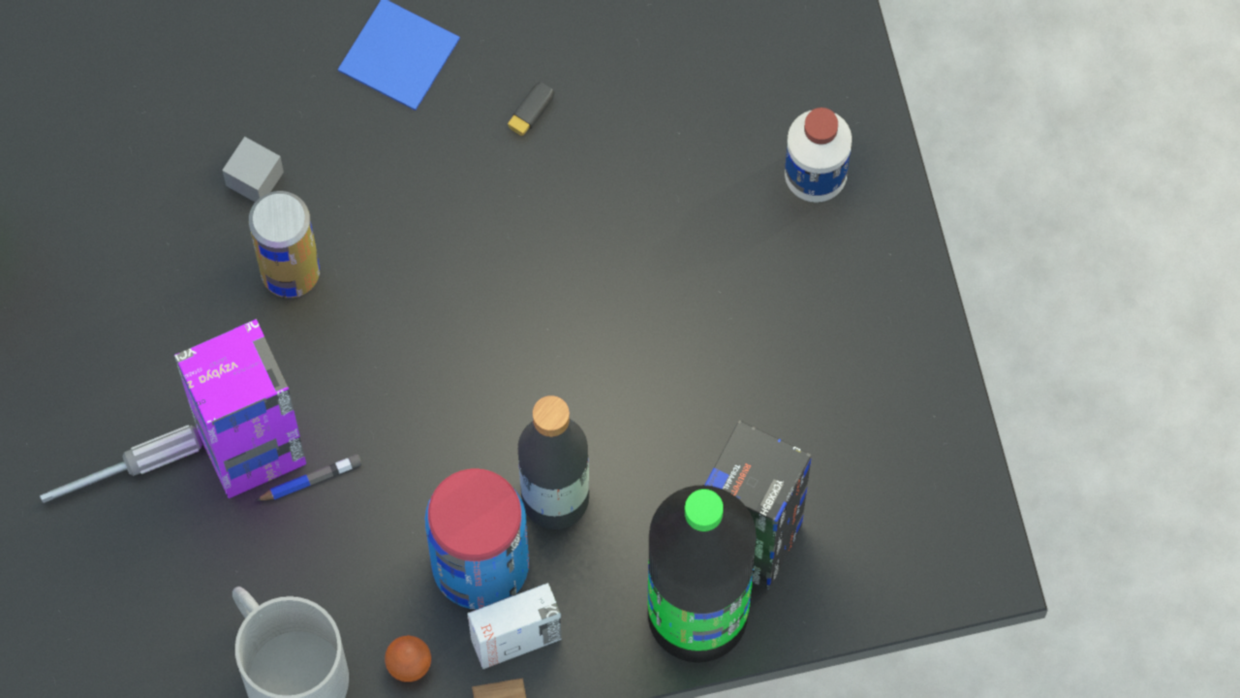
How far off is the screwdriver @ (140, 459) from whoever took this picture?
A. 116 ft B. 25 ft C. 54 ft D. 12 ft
D
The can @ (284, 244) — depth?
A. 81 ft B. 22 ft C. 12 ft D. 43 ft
C
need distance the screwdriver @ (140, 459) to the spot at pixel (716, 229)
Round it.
2 ft.
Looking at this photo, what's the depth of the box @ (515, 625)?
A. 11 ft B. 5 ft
A
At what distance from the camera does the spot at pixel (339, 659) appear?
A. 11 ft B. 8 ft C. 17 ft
A
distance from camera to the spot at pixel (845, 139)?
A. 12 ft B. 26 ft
A
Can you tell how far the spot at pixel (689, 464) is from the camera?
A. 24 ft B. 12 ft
B
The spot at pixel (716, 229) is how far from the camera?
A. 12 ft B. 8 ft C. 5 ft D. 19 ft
A
